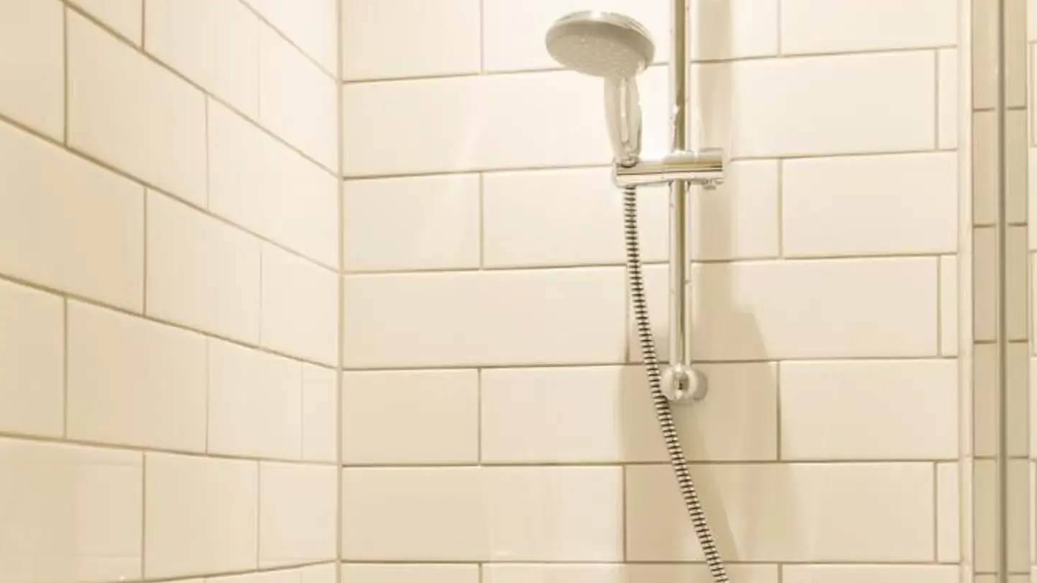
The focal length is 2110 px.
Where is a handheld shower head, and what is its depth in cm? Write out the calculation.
Pixel: (608, 63)
Edge pixels: (584, 13), (638, 158)
Size in pixels = √((638 − 584)² + (158 − 13)²) = 155 px
Real size ≈ 13.6 cm
Depth = focal length × real size ÷ size in pixels = 2110 × 13.6 ÷ 155 = 185.1 cm
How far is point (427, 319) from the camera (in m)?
2.204
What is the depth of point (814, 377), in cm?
210.1
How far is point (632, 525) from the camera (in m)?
2.137
